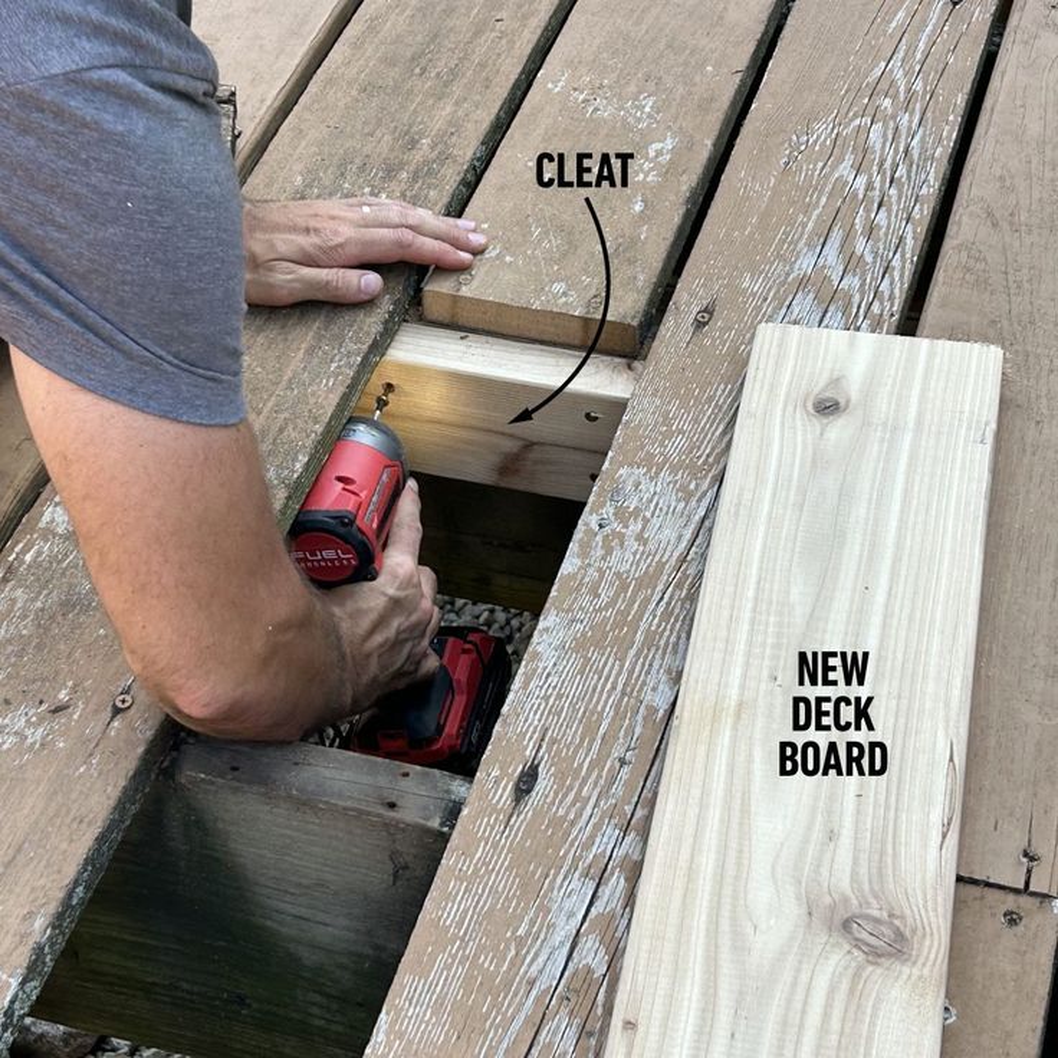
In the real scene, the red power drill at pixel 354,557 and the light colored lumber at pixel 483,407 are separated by 0.12m, point to point.
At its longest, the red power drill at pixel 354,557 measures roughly 0.20m.
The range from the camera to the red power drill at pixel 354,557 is 1.09m.
